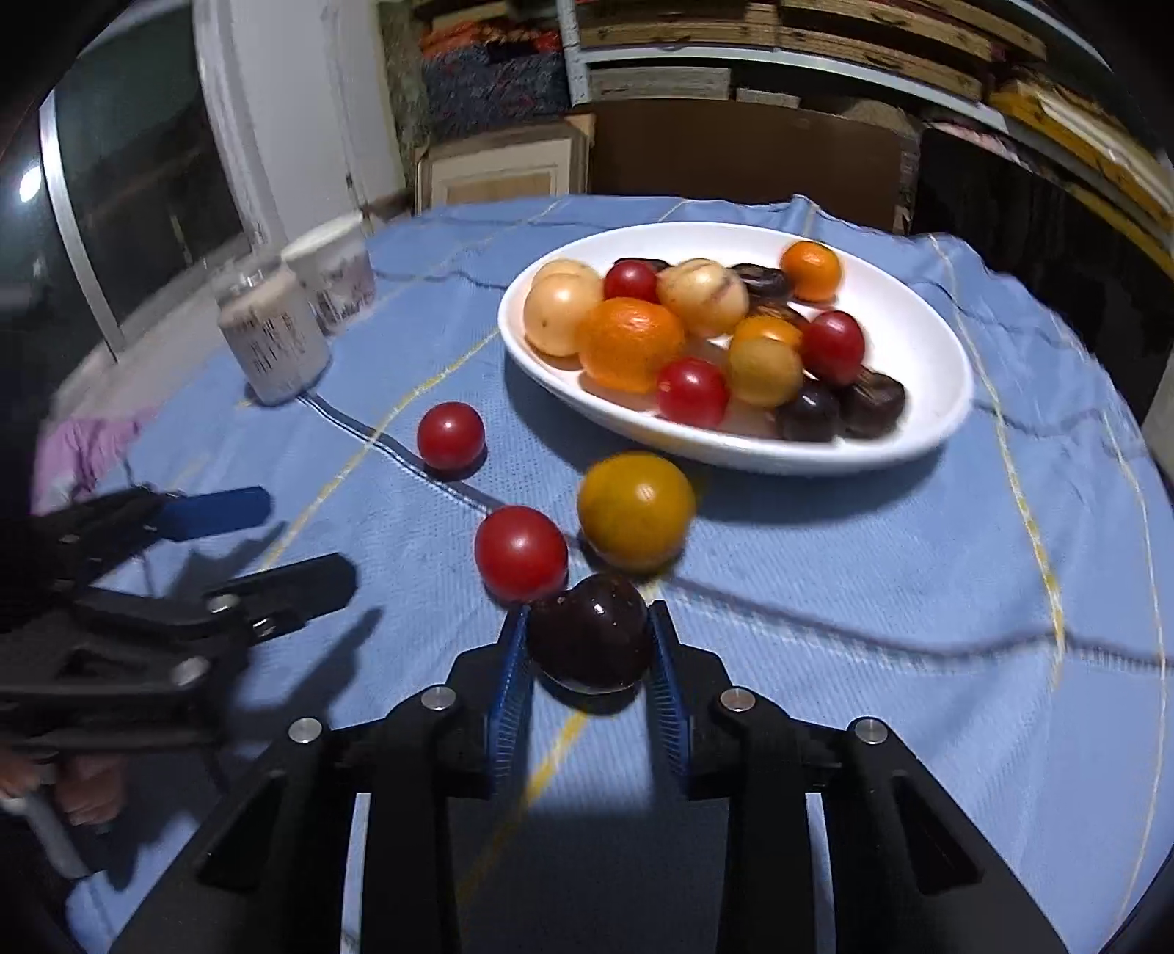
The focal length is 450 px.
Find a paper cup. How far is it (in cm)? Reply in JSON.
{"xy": [328, 260], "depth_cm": 26.0}
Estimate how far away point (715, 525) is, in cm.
16.0
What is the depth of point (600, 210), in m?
0.435
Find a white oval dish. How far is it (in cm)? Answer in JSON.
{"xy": [915, 346], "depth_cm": 20.1}
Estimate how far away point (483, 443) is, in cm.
18.5
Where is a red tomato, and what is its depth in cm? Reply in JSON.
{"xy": [519, 551], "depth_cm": 13.4}
